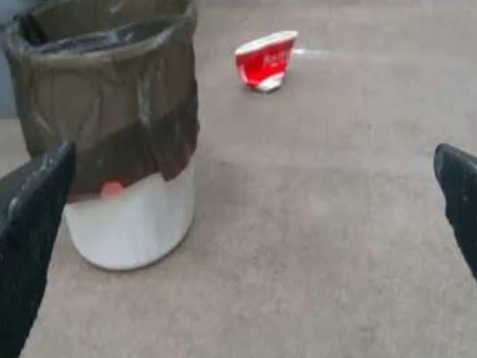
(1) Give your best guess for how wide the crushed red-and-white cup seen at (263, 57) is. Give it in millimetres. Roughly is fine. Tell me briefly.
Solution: Maybe 124 millimetres.
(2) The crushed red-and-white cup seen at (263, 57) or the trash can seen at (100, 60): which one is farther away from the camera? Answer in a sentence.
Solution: The crushed red-and-white cup sits farther back.
